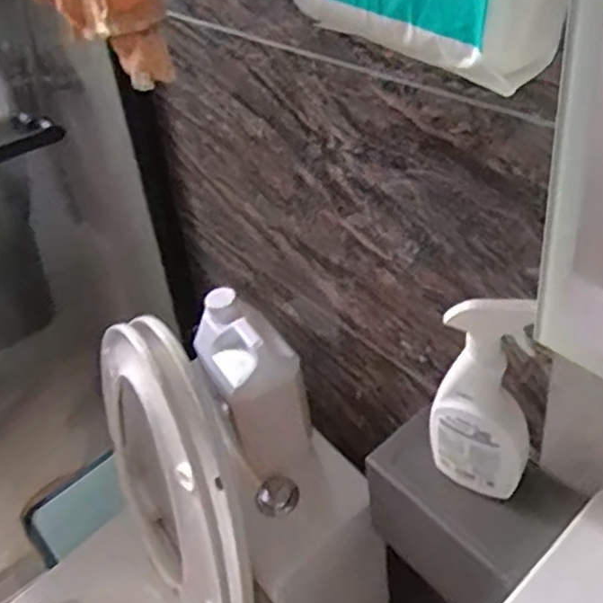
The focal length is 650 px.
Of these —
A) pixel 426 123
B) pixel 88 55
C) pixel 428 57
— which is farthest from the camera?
pixel 88 55

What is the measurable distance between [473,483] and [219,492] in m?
0.284

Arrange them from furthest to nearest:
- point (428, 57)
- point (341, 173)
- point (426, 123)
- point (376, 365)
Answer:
point (376, 365), point (341, 173), point (426, 123), point (428, 57)

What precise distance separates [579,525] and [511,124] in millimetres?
388

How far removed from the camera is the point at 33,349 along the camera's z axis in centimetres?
184.3

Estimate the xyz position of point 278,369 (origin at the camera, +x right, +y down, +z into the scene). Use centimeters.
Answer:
(-2.9, 8.1, 85.6)

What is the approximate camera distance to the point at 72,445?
1.760m

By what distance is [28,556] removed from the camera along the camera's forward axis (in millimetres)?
1592

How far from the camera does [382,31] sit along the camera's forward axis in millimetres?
443

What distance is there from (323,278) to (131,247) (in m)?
0.933

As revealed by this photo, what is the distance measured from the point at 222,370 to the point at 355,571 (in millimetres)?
344

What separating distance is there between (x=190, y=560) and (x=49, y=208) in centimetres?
97.7

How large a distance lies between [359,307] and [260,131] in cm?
28.0

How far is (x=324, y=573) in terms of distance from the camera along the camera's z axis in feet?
3.097

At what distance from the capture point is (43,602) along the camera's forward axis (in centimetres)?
113.9

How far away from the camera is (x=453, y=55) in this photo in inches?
16.10

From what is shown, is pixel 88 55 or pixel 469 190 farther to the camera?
pixel 88 55

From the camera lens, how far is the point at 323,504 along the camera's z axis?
909 mm

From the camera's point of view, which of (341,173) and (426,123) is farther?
(341,173)

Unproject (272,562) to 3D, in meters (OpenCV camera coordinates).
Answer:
(-0.035, 0.315, 0.887)

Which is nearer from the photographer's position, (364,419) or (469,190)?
(469,190)

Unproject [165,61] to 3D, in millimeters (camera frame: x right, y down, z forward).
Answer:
(-143, -253, 655)

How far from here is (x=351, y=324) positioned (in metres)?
0.930
